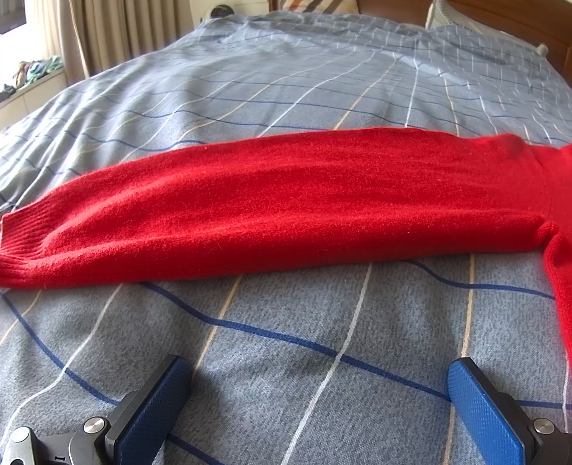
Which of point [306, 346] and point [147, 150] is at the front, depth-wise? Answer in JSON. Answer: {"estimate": "point [306, 346]"}
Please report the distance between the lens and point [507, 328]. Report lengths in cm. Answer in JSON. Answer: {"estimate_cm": 9.1}
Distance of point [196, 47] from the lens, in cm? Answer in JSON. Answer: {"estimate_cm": 68.2}
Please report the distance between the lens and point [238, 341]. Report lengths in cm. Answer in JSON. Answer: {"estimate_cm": 9.4}
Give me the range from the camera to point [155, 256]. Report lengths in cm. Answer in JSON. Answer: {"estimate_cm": 10.9}
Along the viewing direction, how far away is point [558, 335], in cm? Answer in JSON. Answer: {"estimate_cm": 8.4}
